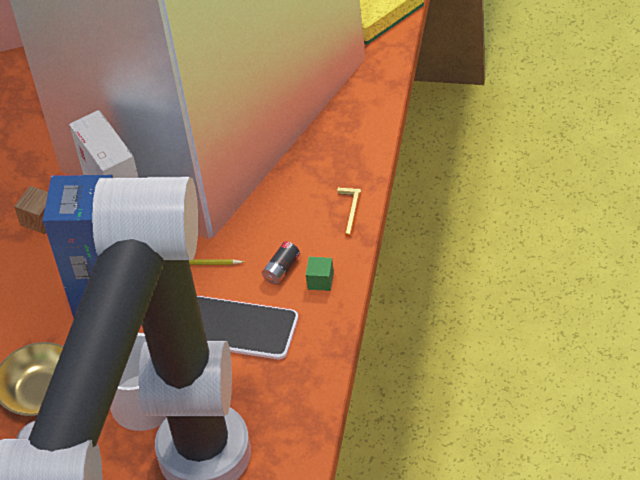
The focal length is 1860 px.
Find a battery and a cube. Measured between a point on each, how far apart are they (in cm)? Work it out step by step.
Battery: at (281, 263), depth: about 226.7 cm
Cube: at (319, 273), depth: about 224.6 cm
Difference in the image plane: about 4.8 cm
Depth difference = 226.7 - 224.6 = 2.1 cm
Distance = sqrt(difference in the image plane^2 + depth difference^2) = sqrt(4.8^2 + 2.1^2) = 5.2 cm
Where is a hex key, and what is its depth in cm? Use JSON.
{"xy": [353, 207], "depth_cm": 233.5}
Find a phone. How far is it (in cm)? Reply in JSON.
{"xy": [249, 326], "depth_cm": 223.0}
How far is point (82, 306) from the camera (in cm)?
177.4
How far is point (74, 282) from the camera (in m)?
2.191
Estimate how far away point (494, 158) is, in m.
3.261
